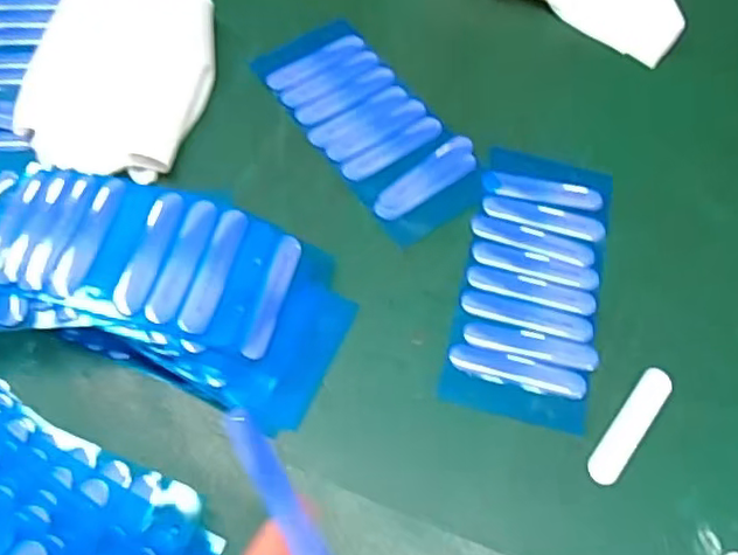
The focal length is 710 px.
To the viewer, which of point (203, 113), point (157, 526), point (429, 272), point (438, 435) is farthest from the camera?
point (203, 113)

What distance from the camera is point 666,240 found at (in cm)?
30.1

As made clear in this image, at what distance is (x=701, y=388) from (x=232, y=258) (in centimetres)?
18.4

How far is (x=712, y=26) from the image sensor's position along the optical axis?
1.206m

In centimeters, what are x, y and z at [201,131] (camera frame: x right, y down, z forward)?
(-7.4, -6.4, 31.6)

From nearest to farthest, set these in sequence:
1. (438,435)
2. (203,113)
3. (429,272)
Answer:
(438,435), (429,272), (203,113)

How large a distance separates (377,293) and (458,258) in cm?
3.7

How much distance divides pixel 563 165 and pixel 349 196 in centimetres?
9.6

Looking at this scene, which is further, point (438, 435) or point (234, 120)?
point (234, 120)

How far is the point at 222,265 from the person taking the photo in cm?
26.3

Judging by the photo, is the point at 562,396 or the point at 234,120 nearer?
the point at 562,396

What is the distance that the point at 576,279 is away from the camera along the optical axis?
0.291 meters

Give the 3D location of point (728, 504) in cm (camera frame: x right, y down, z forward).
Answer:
(12.8, 8.1, 25.3)

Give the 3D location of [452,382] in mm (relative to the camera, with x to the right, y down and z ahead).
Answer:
(31, 40, 269)

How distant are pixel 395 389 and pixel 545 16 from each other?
20.8cm

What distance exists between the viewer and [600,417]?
26.6 centimetres

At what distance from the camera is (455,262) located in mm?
292

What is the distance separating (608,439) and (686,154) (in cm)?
14.4

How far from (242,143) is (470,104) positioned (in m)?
0.107

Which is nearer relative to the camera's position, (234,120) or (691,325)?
(691,325)

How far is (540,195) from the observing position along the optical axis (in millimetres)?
308

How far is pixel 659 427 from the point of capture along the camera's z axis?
0.869 ft

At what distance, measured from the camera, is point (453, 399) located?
0.266m
